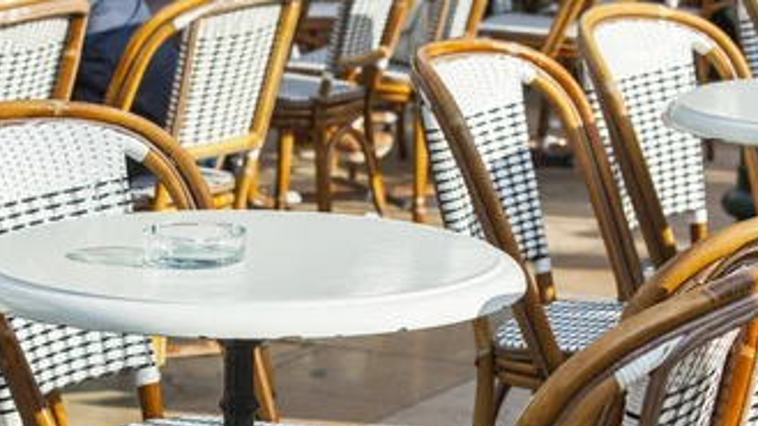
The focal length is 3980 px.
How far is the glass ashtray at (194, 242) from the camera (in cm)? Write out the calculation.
Edges: (143, 245), (245, 245)
Physical size ≈ 12.6 cm
Size in the image = 245 - 143 = 102 px
Distance = focal length * physical size / size in the image = 3980 * 12.6 / 102 = 491.6 cm
